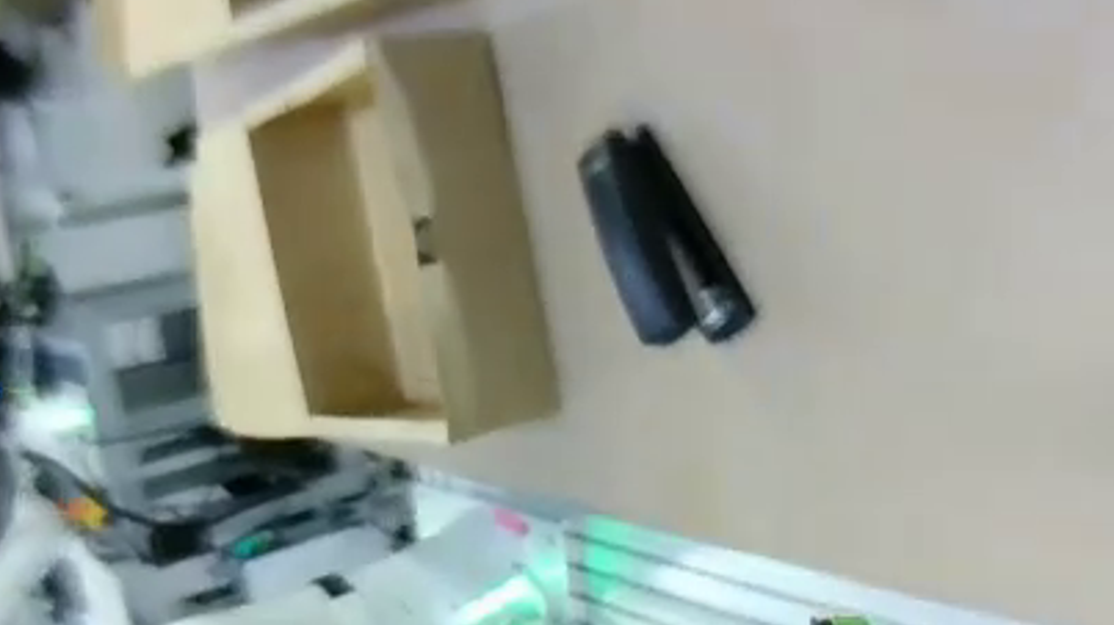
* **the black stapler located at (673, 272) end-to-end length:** 11.0 cm
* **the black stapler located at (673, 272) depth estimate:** 47.8 cm
